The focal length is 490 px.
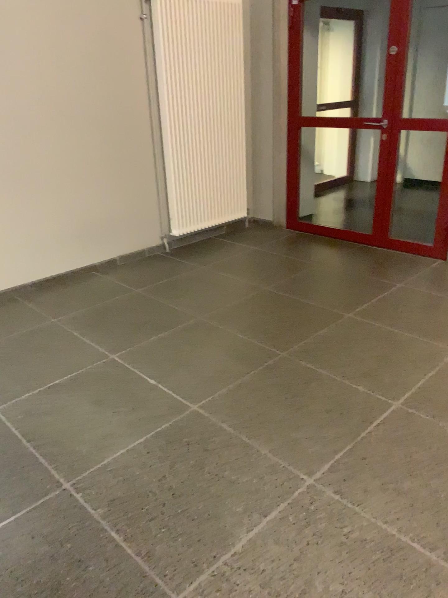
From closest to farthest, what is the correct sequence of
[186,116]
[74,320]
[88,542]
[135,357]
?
1. [88,542]
2. [135,357]
3. [74,320]
4. [186,116]

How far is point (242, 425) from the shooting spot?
226 cm

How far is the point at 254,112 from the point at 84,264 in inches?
87.5

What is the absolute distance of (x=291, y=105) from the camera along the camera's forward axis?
184 inches

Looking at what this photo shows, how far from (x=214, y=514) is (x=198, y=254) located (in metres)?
2.94

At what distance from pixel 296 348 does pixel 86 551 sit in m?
1.60

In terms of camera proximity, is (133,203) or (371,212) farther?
(371,212)

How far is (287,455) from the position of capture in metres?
2.06

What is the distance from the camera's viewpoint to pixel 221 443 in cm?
215

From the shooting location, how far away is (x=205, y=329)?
3.15m

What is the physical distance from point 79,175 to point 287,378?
2.43 meters

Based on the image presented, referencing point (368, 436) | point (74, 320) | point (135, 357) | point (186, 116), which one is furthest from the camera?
point (186, 116)

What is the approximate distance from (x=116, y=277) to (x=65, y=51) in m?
1.72

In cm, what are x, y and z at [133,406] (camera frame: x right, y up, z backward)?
(-44, -56, -243)

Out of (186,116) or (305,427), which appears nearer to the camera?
(305,427)

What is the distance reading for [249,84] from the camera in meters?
4.73

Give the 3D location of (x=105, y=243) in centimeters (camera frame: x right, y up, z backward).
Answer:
(-102, 43, -427)

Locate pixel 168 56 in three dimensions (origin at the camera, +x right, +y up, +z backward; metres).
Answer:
(-0.46, 1.96, -4.12)

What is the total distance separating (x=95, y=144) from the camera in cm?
397

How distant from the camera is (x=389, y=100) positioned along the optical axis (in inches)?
157

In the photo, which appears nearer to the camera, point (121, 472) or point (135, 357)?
point (121, 472)

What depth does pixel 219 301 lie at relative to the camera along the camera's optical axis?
354 centimetres

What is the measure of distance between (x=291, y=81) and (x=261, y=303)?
233 centimetres
